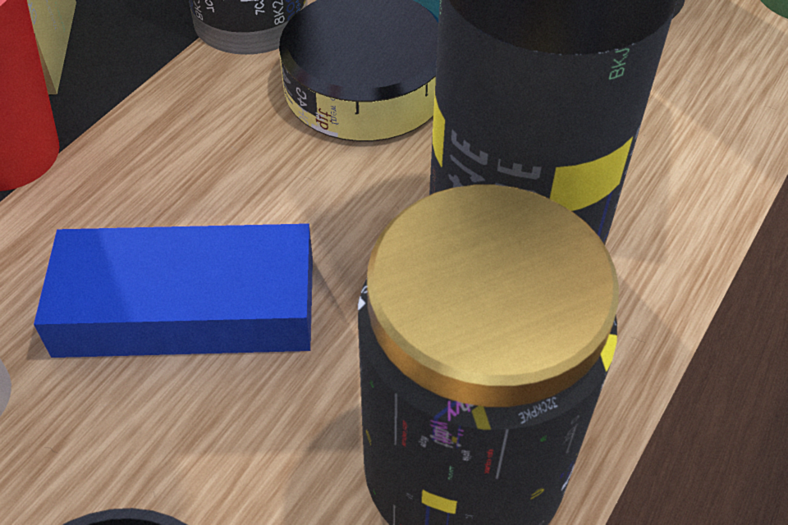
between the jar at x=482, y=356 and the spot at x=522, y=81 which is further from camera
spot at x=522, y=81
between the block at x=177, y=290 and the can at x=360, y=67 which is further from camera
can
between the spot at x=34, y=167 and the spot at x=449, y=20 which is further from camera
spot at x=34, y=167
